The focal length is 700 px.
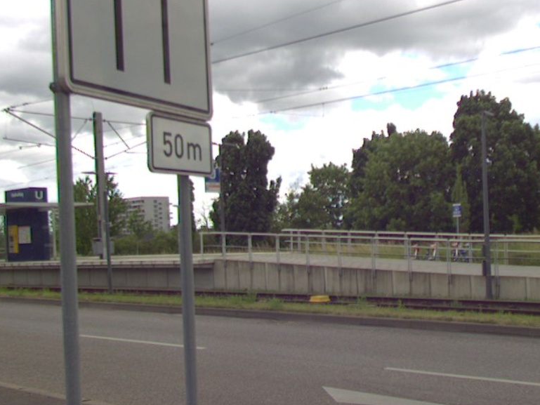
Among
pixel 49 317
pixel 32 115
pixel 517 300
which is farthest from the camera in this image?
pixel 32 115

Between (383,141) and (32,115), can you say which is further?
(383,141)

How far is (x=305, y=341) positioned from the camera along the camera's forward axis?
10314mm

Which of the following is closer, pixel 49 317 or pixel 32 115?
pixel 49 317

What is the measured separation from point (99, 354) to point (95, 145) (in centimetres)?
2312

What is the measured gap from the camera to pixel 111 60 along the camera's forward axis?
3.69 m

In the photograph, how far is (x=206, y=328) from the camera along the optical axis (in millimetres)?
12299

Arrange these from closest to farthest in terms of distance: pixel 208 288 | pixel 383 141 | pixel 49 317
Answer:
1. pixel 49 317
2. pixel 208 288
3. pixel 383 141

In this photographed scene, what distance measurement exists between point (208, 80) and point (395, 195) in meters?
39.6

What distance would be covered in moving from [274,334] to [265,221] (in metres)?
46.4

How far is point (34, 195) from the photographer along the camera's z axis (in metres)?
35.2

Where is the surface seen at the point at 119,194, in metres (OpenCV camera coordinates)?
(-11.66, -0.60, 55.57)

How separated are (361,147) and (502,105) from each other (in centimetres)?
1065

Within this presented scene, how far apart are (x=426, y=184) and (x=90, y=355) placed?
122 feet

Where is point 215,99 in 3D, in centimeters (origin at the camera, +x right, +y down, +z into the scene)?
(-33, -61, 437)

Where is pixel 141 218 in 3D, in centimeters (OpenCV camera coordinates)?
(-920, 116, 5127)

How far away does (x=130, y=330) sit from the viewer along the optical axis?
12455mm

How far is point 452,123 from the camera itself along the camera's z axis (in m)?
42.9

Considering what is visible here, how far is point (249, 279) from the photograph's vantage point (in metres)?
23.1

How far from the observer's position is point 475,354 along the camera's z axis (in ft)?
28.9

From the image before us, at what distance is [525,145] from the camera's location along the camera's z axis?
4339 centimetres

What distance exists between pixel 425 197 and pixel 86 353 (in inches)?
1410

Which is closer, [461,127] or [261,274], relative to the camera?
[261,274]
